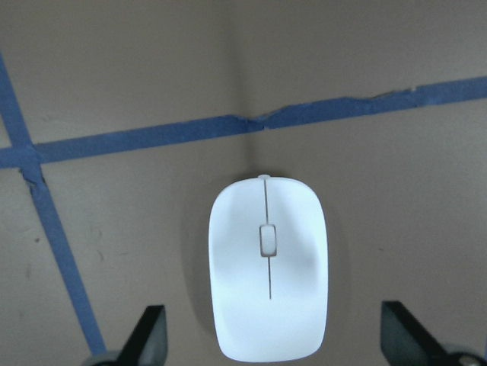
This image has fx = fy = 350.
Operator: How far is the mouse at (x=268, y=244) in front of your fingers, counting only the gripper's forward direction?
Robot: 17 mm
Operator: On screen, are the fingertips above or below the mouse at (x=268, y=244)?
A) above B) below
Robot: B) below
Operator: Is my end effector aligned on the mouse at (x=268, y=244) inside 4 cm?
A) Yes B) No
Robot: A) Yes
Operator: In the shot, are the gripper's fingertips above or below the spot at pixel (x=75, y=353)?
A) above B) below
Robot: A) above
